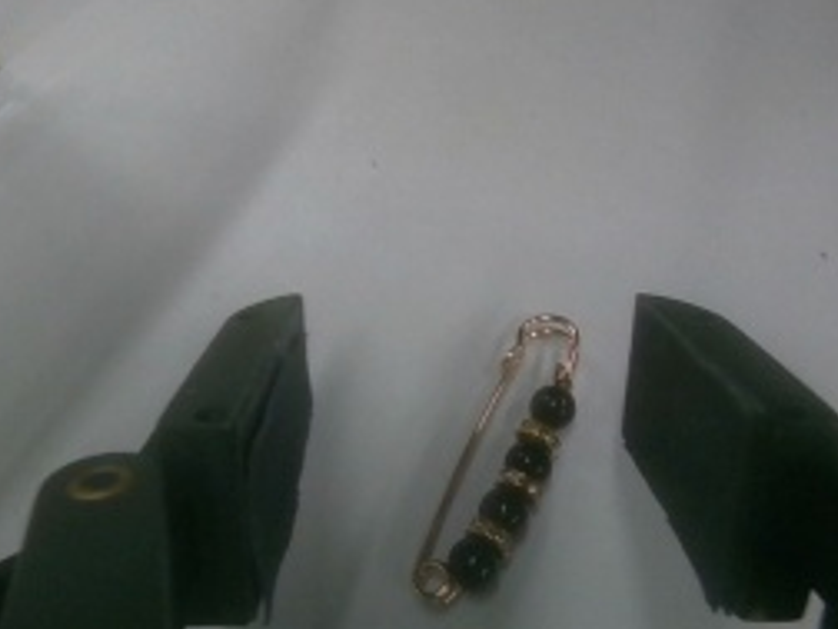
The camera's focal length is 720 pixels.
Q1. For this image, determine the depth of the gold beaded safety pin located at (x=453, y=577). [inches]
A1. 4.4 in

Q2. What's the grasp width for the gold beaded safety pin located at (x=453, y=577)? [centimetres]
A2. 1.4 cm

